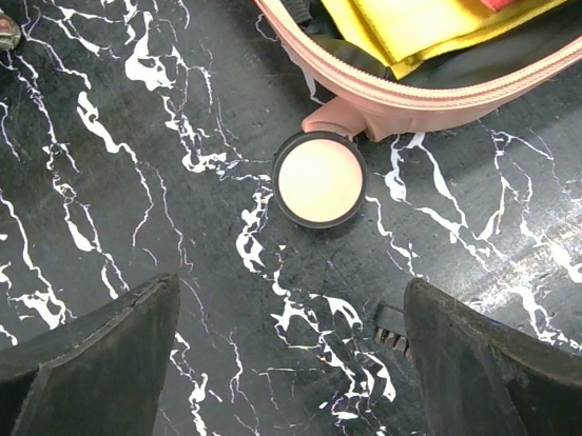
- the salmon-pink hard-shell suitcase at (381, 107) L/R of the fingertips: right
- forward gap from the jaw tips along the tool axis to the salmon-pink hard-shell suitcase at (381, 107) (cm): 8.5
